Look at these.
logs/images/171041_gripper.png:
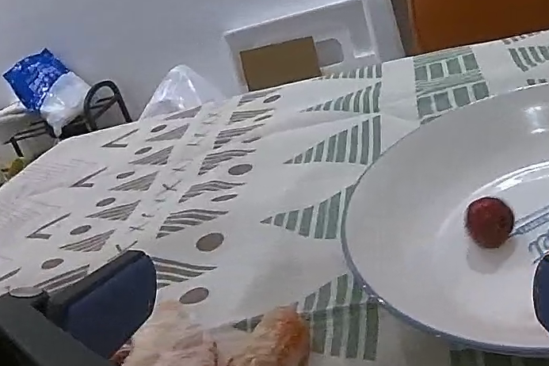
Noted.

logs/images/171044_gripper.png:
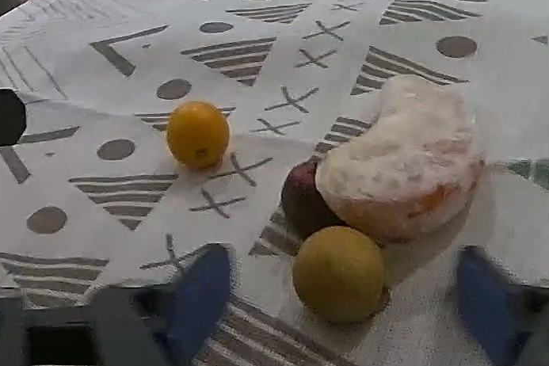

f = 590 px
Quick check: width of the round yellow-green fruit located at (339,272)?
2.5 cm
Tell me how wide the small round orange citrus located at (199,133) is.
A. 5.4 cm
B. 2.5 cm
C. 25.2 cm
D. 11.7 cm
B.
